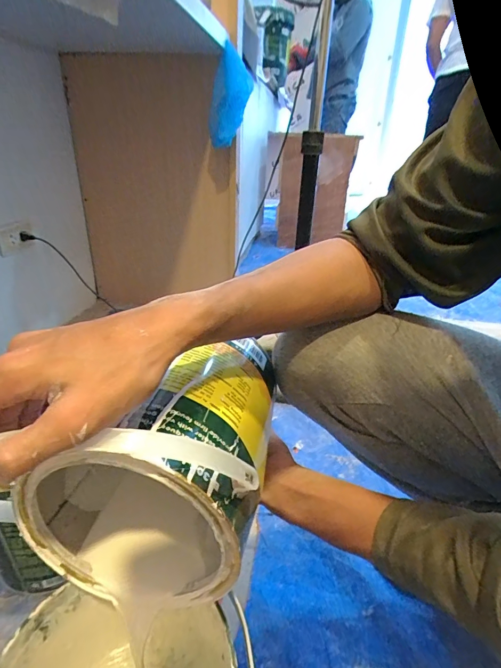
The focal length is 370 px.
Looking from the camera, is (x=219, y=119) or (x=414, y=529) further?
(x=219, y=119)

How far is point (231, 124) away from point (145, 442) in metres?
1.019

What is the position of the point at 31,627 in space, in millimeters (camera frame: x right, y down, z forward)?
(-170, 228, 288)

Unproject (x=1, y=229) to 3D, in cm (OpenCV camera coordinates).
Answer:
(-60.1, -25.3, 89.8)

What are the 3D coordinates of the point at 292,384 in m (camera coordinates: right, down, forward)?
(0.043, 0.052, 0.379)

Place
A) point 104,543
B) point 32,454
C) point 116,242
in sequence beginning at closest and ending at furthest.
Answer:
point 32,454, point 104,543, point 116,242

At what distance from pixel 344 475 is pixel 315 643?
0.284m

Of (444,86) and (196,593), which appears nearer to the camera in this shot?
(196,593)

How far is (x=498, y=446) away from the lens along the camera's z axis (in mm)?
325

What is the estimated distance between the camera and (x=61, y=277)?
108.8 cm

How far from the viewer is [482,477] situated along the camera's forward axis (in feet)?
1.059

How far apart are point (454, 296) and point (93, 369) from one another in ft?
1.020

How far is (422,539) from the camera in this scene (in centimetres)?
28.4

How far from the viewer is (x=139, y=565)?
302 millimetres

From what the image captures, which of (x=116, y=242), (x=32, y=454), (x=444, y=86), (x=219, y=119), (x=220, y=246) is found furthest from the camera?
(x=444, y=86)

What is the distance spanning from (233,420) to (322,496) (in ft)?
0.421

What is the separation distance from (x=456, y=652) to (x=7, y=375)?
58.6cm

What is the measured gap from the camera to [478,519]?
278 mm

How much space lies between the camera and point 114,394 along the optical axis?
7.73 inches

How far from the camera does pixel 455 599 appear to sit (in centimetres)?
25.8

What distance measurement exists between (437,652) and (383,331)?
1.369 ft

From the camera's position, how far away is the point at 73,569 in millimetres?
288
